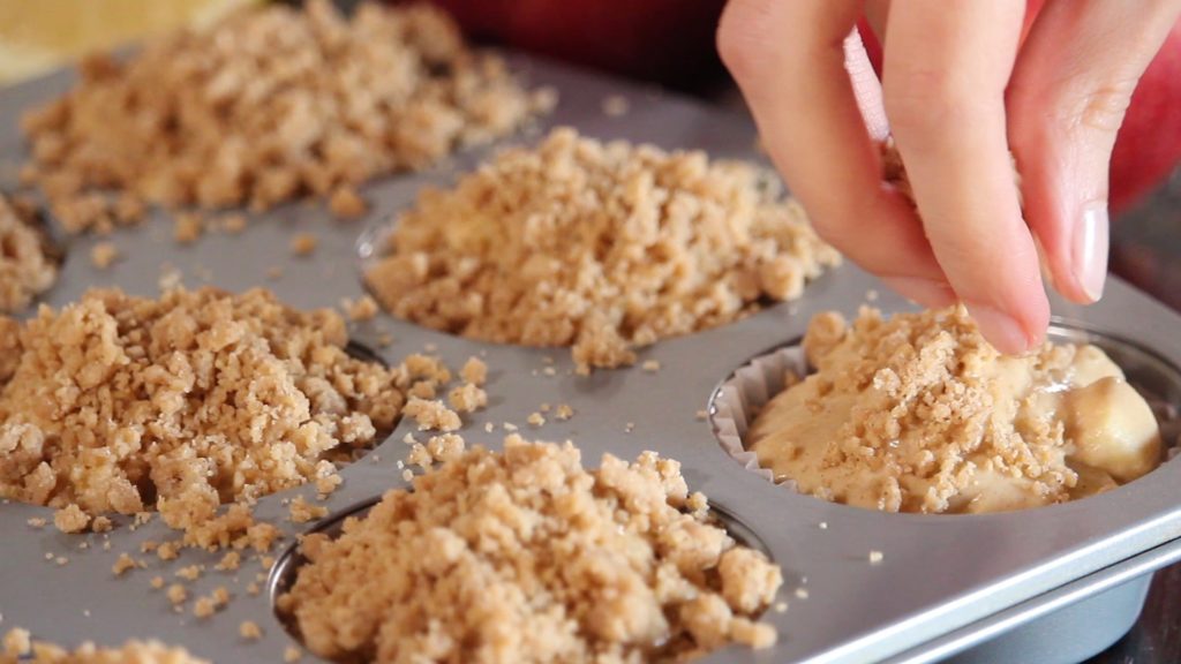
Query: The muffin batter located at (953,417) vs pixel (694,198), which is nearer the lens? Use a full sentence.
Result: Comparing the muffin batter located at (953,417) with pixel (694,198), the nearer to the camera is the muffin batter located at (953,417).
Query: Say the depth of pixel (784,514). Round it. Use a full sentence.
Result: The estimated depth of pixel (784,514) from the camera is 0.32 m.
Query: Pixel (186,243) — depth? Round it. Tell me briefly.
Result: Along the camera's viewing axis, pixel (186,243) is 0.42 m out.
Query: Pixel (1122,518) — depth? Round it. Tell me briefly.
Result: Pixel (1122,518) appears at a camera distance of 0.31 m.
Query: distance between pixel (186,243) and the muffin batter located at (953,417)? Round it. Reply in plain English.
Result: Straight-line distance, pixel (186,243) to the muffin batter located at (953,417): 0.17 m.
